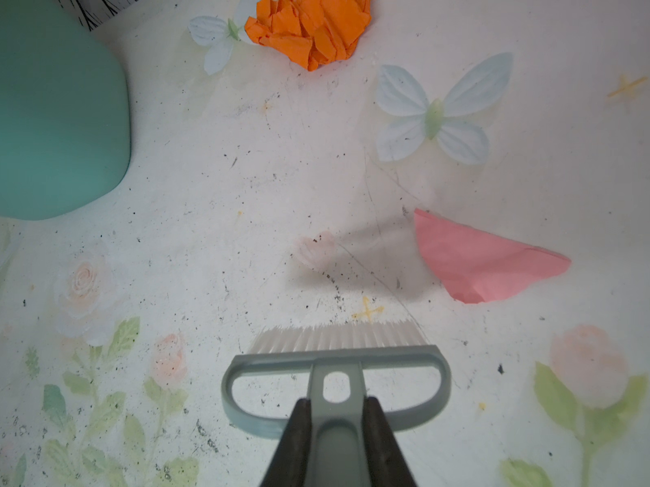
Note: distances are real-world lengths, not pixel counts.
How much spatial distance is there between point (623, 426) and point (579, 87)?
0.209 metres

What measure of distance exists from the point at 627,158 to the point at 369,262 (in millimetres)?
182

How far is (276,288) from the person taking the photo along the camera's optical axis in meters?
0.240

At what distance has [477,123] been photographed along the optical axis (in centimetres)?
20.9

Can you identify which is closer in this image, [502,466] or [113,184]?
[502,466]

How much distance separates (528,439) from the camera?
16.3 centimetres

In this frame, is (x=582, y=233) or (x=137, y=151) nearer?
(x=582, y=233)

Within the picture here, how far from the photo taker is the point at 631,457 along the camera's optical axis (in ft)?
0.478

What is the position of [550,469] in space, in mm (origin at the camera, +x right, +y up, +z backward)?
(141, -132, -157)

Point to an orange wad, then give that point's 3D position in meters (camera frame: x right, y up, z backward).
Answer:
(309,29), at (-0.013, 0.182, -0.260)

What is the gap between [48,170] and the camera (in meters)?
0.270

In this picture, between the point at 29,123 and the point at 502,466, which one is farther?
the point at 29,123

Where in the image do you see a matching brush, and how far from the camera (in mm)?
(337, 370), 112 mm

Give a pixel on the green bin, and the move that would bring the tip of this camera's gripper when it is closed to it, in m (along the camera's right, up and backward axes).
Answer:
(31, 126), offset (-0.249, 0.147, -0.155)

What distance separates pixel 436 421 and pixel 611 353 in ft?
0.378

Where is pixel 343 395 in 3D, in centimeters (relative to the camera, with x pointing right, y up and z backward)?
(1.4, -10.1, -18.8)

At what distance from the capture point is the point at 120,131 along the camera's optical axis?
321 millimetres

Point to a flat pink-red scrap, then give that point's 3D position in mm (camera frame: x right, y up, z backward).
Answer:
[482, 261], at (113, -12, -189)

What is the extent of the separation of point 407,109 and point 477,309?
0.159 metres

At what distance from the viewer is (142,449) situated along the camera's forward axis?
257mm

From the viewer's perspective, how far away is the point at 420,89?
22.9cm
